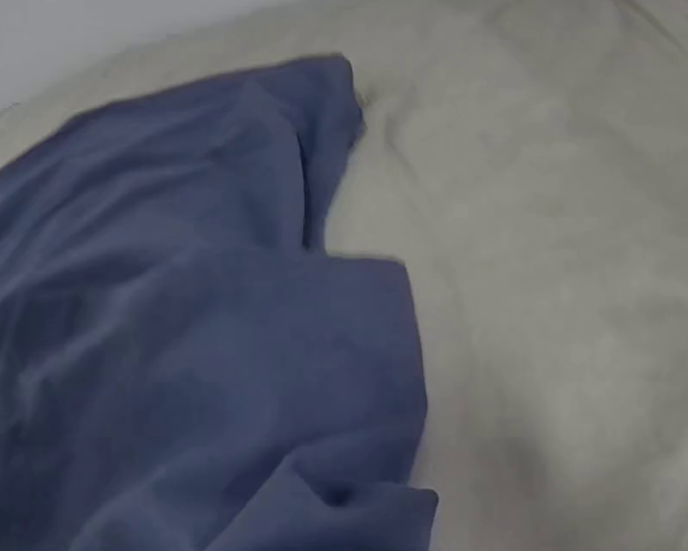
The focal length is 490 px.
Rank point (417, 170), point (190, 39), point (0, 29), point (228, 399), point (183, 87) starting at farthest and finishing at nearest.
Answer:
point (0, 29) → point (190, 39) → point (183, 87) → point (417, 170) → point (228, 399)

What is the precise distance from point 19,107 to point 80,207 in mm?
757

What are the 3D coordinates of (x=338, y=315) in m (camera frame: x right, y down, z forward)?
(-0.002, 0.014, 0.175)

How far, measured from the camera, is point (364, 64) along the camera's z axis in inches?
15.43

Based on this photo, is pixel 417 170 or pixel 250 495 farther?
pixel 417 170

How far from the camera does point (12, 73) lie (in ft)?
3.197

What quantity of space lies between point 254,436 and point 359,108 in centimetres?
22.9

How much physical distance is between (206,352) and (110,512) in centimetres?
6.6

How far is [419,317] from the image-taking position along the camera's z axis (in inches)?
6.75

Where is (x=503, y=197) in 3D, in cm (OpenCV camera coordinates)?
(7.3, -3.8, 21.8)

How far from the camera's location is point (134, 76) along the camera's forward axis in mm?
589

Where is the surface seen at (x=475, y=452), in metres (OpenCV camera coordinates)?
(0.038, 0.049, 0.128)

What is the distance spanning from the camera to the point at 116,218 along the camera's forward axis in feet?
0.840

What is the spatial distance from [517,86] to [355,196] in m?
0.164

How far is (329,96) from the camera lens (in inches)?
12.16

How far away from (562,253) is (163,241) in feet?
0.589

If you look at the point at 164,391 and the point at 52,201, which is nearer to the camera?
the point at 164,391

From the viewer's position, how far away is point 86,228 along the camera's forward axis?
25.5 centimetres

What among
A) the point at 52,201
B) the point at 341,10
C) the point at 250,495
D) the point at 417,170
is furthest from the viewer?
the point at 341,10

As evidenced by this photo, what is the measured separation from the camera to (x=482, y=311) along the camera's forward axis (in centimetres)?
16.8

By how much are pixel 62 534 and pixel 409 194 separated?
20.5cm

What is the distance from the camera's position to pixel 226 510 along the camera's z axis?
0.124 metres
